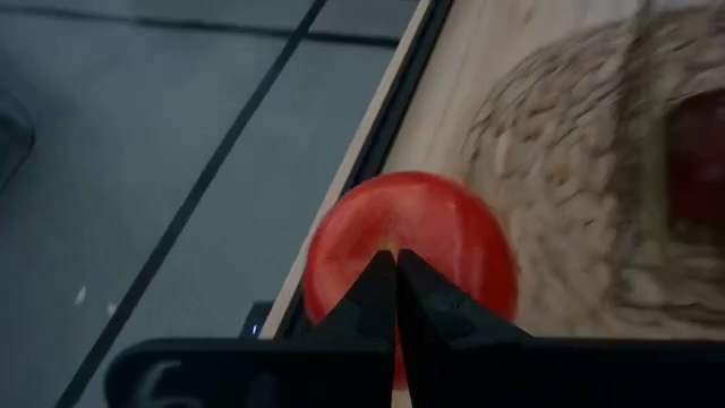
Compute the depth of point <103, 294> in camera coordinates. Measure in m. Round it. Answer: 1.31 m.
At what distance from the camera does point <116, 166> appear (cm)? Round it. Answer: 165 cm.
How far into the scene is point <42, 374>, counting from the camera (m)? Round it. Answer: 1.21 m.
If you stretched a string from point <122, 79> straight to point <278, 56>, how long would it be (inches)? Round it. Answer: 36 in.
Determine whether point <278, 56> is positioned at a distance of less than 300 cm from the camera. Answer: Yep.
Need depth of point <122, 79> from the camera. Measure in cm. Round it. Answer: 198 cm.
